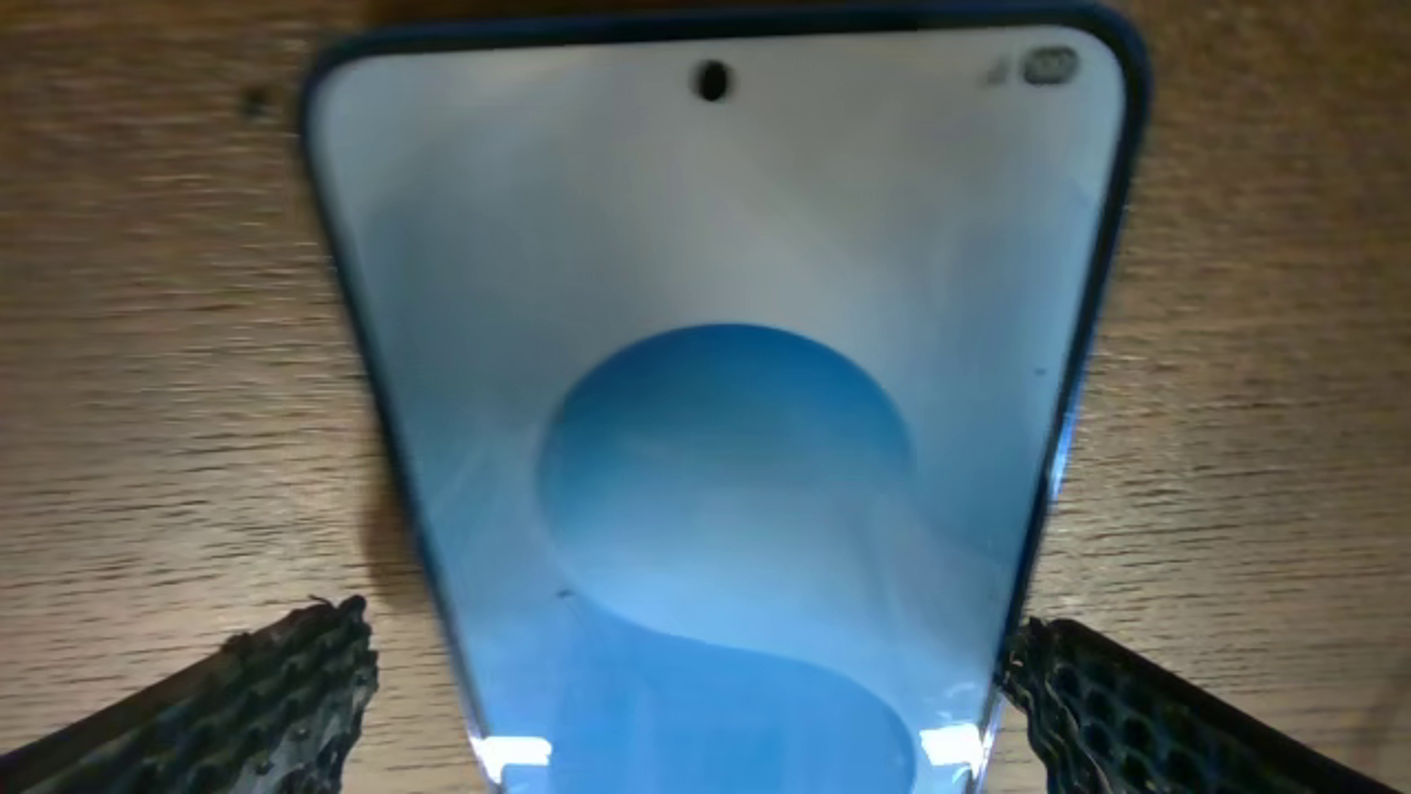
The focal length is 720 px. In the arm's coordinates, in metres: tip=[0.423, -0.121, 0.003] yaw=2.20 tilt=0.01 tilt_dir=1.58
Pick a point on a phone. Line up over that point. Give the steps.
Phone: pixel (722, 234)
Going straight down, the gripper lands at: (699, 651)
Gap right in the image ≈ 0.002 m
Gap up in the image ≈ 0.057 m
Image right, in the arm's axes = (cos(yaw), sin(yaw)) = (cos(2.20), sin(2.20)) = (-0.589, 0.808)
Image up, in the arm's axes = (-sin(yaw), cos(yaw)) = (-0.808, -0.589)
Move = gap right * image right + gap up * image up = 0.002 * (-0.589, 0.808) + 0.057 * (-0.808, -0.589) = (-0.047, -0.032) m
Target = tip + move = (0.423, -0.121) + (-0.047, -0.032) = (0.376, -0.153) m
Length of the move = sqrt((-0.047)^2 + (-0.032)^2) = 0.057 m
Lined up before the move (within 0.02 m)? 0.057 >= 0.02, so no
